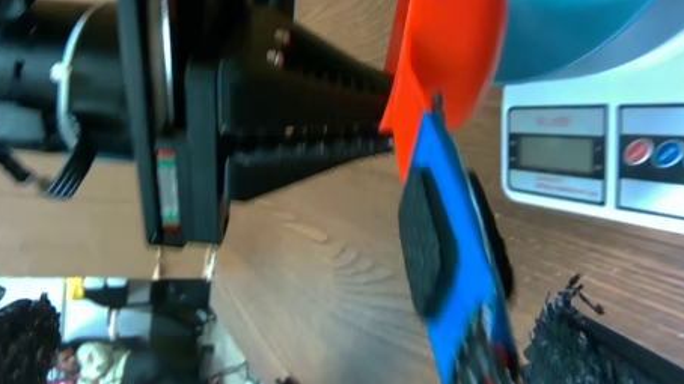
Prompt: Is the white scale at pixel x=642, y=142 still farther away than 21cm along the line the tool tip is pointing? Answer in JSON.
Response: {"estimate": false}

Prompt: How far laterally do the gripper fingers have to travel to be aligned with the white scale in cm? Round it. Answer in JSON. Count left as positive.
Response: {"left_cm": -17}

